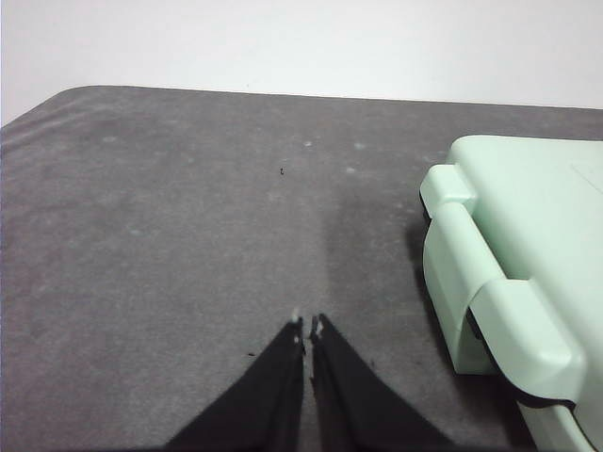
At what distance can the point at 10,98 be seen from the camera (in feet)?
2.23

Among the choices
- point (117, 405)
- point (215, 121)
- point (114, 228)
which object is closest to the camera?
point (117, 405)

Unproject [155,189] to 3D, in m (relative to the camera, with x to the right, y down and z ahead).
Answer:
(-0.145, -0.035, 0.408)

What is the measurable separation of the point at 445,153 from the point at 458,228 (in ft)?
0.97

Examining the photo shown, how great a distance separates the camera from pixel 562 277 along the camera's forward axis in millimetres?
190

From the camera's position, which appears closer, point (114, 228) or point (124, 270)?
point (124, 270)

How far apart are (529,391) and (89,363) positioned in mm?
223

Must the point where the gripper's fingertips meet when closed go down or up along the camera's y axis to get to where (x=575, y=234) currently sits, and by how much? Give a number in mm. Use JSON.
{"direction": "up", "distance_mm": 25}

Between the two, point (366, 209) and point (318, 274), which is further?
point (366, 209)

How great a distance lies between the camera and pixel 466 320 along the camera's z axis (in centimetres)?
21.3

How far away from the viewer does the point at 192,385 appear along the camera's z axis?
23.4 centimetres

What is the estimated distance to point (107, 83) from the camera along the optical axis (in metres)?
0.67

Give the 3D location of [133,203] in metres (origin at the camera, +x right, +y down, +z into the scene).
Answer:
(-0.157, -0.020, 0.385)

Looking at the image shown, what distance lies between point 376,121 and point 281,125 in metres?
0.14

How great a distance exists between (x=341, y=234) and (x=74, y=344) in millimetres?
208

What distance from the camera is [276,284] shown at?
0.30m

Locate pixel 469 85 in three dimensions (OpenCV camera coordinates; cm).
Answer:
(25.4, -22.3, 67.8)

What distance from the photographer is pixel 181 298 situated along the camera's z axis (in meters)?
0.29

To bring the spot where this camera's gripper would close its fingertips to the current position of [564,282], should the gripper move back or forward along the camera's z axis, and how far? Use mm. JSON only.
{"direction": "forward", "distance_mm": 65}

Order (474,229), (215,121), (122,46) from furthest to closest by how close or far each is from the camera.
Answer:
1. (122,46)
2. (215,121)
3. (474,229)

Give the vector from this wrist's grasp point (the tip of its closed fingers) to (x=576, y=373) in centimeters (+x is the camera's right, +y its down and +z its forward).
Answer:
(10.0, 2.6, 3.9)

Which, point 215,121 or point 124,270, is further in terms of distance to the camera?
point 215,121

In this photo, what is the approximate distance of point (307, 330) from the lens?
0.27 meters

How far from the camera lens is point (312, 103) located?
0.66 meters

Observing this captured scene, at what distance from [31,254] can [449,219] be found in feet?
0.98

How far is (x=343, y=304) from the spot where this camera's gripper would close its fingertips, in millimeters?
172

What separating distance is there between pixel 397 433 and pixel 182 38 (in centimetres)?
67.7
